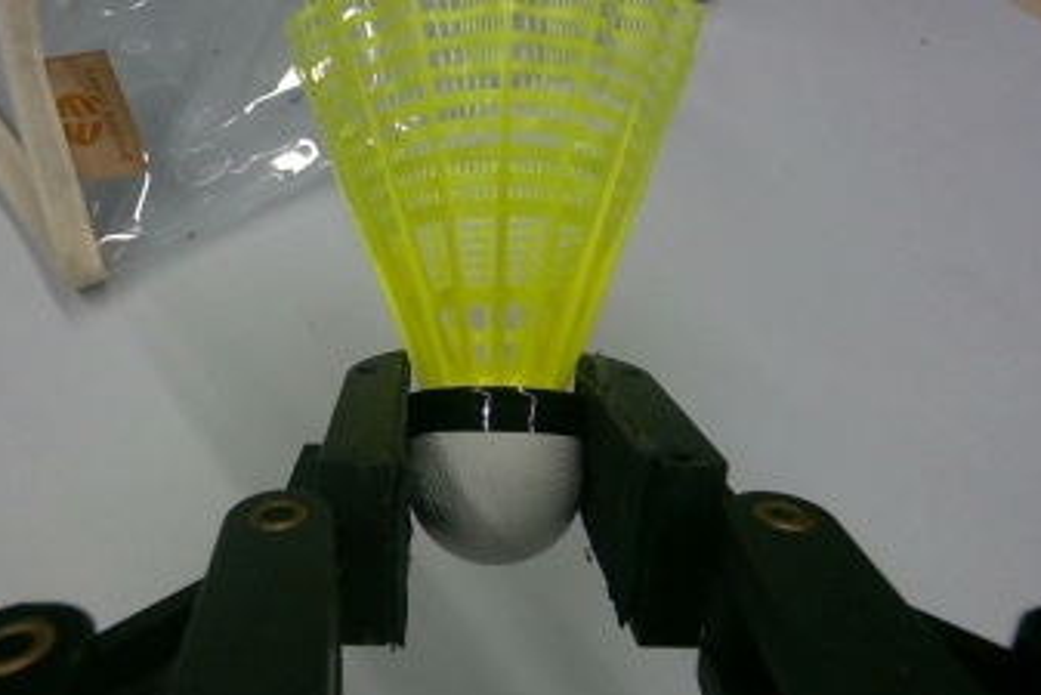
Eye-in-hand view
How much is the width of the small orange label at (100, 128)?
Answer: I'd say 0.6 in.
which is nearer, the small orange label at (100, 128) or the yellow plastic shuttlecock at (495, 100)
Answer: Closer: the yellow plastic shuttlecock
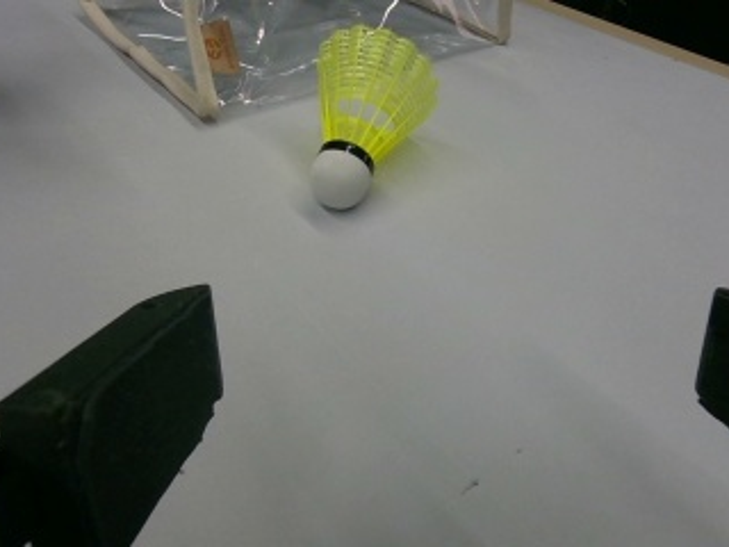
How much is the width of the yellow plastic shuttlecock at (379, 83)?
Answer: I'd say 2.0 in.
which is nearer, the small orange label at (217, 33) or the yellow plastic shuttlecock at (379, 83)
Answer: Closer: the yellow plastic shuttlecock
